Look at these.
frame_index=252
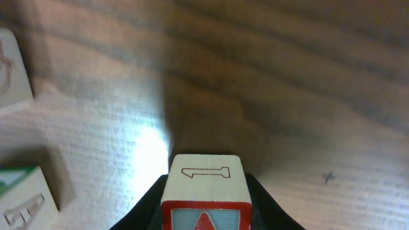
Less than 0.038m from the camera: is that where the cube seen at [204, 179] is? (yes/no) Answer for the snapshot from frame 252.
no

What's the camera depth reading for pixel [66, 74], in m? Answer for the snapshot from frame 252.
0.087m

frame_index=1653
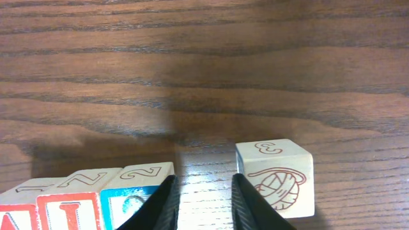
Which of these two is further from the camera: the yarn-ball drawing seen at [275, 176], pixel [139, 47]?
pixel [139, 47]

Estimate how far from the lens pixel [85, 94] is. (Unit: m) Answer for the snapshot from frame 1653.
0.119m

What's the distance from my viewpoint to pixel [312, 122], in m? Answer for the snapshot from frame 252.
0.090m

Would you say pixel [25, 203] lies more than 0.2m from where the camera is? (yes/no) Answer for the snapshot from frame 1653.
no

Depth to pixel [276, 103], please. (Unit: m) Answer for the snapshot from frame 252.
0.087m

